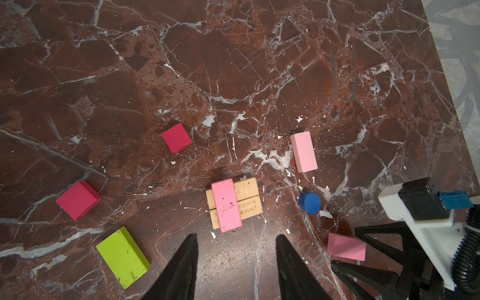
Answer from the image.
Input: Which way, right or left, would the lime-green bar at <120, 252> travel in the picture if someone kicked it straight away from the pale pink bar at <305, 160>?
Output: left
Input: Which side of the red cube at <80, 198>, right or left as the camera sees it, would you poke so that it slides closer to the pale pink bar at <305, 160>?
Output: left
